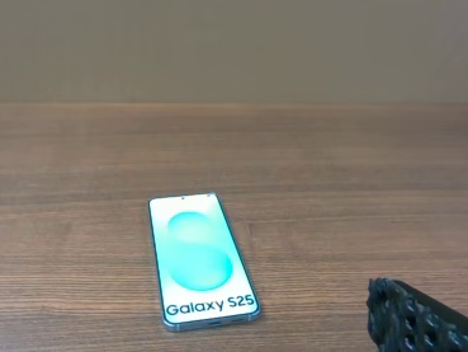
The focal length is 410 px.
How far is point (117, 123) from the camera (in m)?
0.550
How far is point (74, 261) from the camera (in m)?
0.338
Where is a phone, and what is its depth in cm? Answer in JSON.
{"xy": [208, 297], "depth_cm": 29.9}
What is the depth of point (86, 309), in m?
0.296
